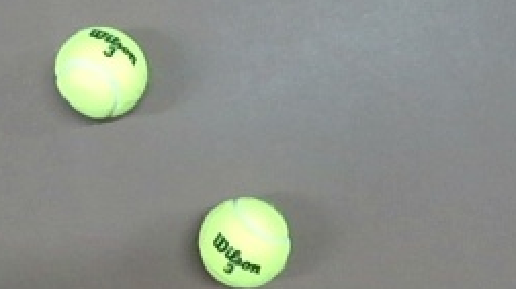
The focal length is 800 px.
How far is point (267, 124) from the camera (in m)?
0.627
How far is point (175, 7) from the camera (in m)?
0.627
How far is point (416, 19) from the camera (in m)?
0.621
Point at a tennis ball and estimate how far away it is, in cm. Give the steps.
Pixel: (103, 72)
Opposite edges: (56, 72), (148, 72)
Size in pixels = 148 - 56 = 92 px
Physical size ≈ 6.7 cm
Distance = focal length * physical size / size in pixels = 800 * 6.7 / 92 = 58.3 cm
